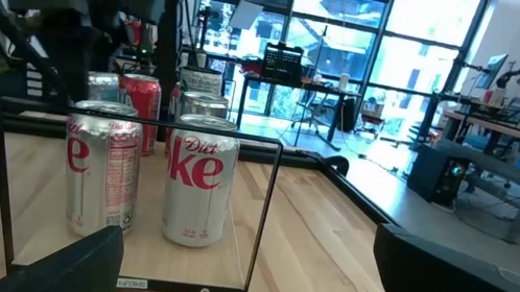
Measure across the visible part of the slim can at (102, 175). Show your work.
True span ≈ 6.2 cm
Edge pixels: (65, 173), (137, 177)
Span in the image = sqrt((137 - 65)^2 + (177 - 173)^2) = 72 px
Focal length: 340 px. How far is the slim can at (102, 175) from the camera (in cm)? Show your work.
Depth = focal length * true span / span in the image = 340 * 6.2 / 72 = 29.3 cm
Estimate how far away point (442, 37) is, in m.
4.020
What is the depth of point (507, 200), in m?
3.919
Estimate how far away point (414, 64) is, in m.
4.102
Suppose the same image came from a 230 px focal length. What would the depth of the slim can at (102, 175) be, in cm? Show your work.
Depth = focal length * true span / span in the image = 230 * 6.2 / 72 = 19.8 cm
